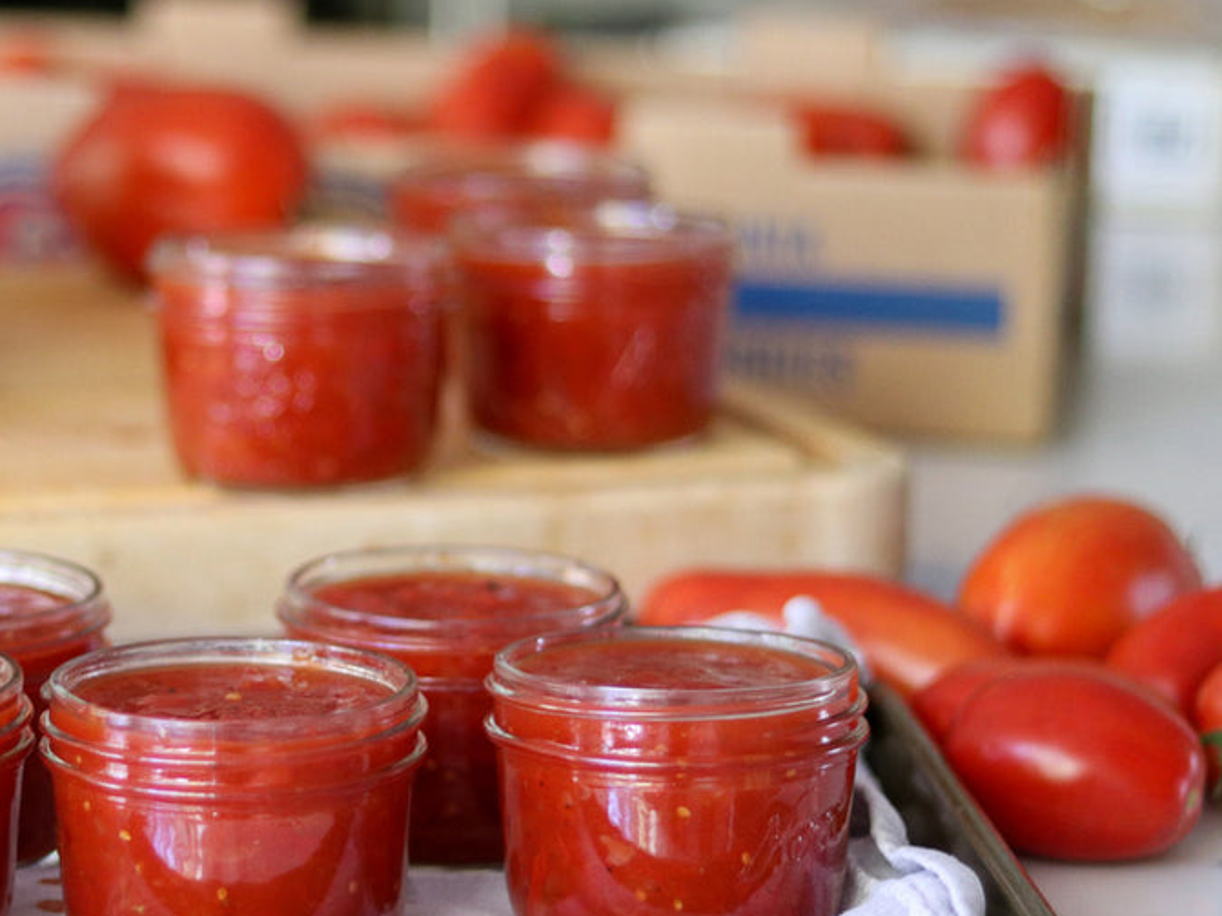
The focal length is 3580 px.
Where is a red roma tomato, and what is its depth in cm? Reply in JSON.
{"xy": [851, 598], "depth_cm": 88.2}
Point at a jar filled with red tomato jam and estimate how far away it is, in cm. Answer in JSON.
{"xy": [676, 783], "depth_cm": 71.2}
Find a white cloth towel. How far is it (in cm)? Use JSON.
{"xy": [478, 896], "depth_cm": 76.4}
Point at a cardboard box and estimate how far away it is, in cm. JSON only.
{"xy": [703, 130], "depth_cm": 125.8}
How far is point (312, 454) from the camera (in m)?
0.936
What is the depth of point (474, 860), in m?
0.788
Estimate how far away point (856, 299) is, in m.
1.252
